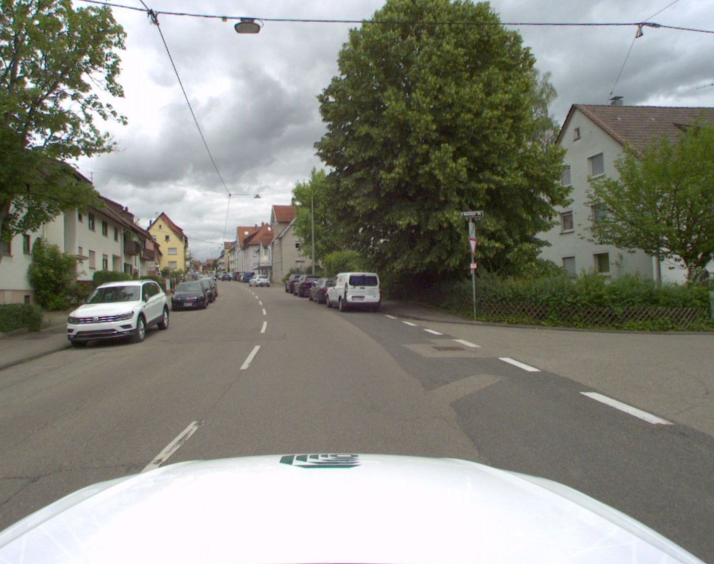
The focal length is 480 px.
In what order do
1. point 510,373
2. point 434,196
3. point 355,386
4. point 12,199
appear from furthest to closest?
point 434,196 > point 12,199 > point 510,373 > point 355,386

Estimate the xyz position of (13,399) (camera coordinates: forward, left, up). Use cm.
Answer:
(670, 509, -172)

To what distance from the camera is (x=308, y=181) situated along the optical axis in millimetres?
60338

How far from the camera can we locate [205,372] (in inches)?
309

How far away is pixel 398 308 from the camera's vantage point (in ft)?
75.7

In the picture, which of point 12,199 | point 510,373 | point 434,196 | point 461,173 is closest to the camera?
point 510,373

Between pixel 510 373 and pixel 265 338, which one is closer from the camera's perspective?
pixel 510 373

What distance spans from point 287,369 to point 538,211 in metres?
19.7

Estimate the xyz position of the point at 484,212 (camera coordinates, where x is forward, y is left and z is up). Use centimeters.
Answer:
(2082, -527, 291)

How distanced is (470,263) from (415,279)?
252 inches

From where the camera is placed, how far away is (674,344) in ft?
40.7

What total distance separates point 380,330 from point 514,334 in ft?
12.7

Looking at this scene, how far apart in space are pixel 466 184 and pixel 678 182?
7.54 metres

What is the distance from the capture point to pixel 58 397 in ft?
21.3

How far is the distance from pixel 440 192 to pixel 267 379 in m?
14.3

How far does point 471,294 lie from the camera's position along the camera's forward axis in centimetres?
1966

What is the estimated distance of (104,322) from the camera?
11.7 meters

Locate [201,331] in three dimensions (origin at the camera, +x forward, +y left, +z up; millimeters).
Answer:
(14439, 4834, -1510)

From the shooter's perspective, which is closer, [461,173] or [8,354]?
[8,354]

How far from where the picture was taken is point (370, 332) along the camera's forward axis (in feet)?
47.1

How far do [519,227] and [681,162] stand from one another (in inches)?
236

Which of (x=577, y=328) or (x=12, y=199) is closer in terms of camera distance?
(x=12, y=199)

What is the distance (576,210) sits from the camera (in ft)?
98.9
